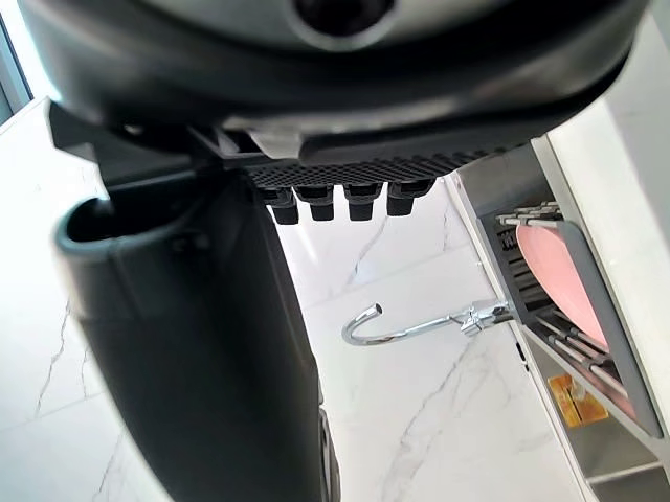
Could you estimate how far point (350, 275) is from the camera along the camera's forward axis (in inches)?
30.86

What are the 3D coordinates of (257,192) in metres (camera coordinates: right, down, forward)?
(-0.017, -0.013, 0.064)

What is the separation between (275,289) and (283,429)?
0.089 feet

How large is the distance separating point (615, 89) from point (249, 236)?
0.221 metres

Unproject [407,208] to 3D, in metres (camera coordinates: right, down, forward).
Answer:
(0.030, -0.023, 0.147)

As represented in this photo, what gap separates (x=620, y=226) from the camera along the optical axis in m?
0.216

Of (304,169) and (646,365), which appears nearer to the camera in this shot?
(304,169)

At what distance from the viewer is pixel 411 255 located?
747 millimetres

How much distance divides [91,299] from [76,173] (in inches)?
44.27

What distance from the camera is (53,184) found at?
0.900 m

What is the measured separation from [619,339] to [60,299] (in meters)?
1.292

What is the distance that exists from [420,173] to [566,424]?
30.25 inches

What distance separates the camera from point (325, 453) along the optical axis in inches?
3.33

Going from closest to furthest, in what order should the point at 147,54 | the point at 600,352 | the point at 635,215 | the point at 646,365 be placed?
the point at 147,54
the point at 635,215
the point at 646,365
the point at 600,352

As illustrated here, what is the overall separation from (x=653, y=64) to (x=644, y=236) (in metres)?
0.099

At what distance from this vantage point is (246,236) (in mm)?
54

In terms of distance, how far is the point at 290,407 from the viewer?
63mm

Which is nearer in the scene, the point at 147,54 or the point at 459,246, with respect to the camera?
the point at 147,54

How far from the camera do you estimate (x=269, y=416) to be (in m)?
0.058

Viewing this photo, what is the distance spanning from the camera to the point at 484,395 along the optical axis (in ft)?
2.471

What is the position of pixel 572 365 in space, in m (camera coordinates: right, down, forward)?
(0.311, 0.146, 0.428)

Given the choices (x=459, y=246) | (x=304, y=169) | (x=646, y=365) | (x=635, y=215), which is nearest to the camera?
(x=304, y=169)

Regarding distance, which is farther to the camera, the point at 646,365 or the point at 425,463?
the point at 425,463
